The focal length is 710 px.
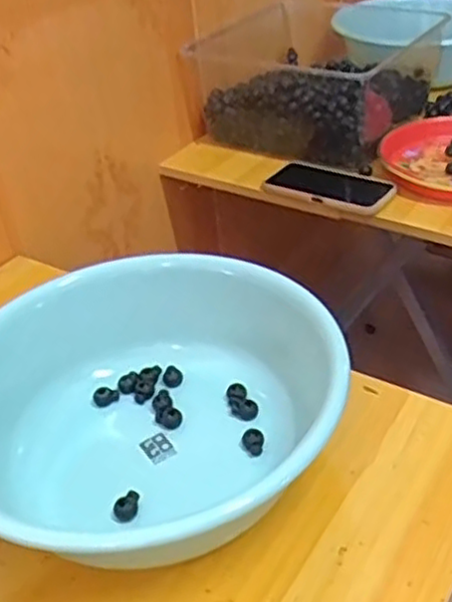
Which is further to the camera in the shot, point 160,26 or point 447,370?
point 447,370

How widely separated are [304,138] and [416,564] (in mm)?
603

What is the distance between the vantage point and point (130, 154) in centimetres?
96.6

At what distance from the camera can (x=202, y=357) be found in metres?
0.642

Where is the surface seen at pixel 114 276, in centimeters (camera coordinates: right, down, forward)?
(-9.4, -2.1, 60.7)

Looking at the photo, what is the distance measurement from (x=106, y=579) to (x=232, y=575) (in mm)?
87

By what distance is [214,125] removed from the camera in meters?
1.020

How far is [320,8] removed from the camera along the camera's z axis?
107.4cm

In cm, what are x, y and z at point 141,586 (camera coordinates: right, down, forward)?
(-5.7, 19.4, 48.8)

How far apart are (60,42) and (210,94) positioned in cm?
26.0

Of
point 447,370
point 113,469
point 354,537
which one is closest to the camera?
point 354,537

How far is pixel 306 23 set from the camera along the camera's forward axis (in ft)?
3.591

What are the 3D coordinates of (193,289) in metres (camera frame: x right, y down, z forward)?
(-0.028, -0.011, 0.627)

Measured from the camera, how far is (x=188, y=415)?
1.972 feet

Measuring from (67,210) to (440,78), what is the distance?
0.624m

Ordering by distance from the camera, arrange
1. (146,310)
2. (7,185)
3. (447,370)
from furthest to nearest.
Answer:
(447,370), (7,185), (146,310)

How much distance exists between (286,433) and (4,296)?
0.437m

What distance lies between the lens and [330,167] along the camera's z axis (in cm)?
93.3

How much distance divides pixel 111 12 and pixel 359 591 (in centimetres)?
72.4

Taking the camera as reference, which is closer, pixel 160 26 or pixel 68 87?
pixel 68 87

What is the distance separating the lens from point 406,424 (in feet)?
1.877

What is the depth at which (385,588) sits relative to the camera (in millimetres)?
465

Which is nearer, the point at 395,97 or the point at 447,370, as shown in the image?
the point at 395,97
